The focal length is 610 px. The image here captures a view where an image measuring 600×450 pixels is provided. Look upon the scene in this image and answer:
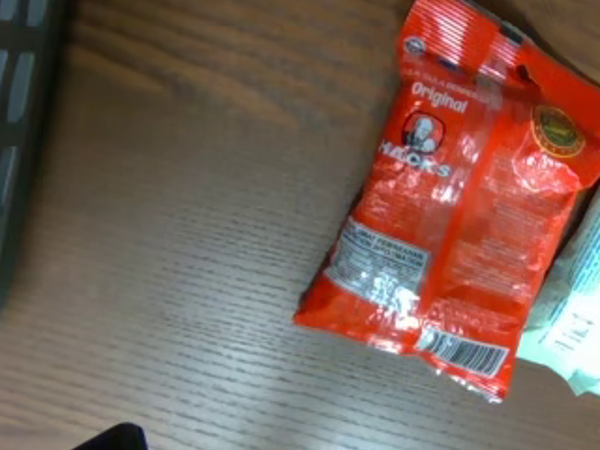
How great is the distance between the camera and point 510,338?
0.269 meters

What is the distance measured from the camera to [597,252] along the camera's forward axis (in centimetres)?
26.4

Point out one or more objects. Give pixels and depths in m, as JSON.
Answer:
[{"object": "red snack bag", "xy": [458, 188], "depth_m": 0.256}]

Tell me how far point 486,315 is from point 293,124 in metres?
0.125

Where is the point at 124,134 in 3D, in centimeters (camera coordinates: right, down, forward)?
(-7.8, -4.1, 29.9)

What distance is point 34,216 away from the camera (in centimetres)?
31.0

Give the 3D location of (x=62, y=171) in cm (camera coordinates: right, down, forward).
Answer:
(-10.7, -2.4, 30.5)

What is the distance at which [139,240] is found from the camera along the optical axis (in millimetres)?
308

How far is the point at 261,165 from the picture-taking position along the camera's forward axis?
11.64 inches

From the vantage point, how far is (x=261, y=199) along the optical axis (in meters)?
0.299

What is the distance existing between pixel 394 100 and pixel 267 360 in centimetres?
14.4

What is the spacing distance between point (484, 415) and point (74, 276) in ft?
0.715

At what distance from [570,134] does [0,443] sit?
0.319 meters

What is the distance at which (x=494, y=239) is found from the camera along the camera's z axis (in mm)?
259

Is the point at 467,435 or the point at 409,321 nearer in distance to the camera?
the point at 409,321

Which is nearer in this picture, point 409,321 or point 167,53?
point 409,321

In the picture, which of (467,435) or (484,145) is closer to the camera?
(484,145)

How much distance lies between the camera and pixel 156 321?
0.315 metres
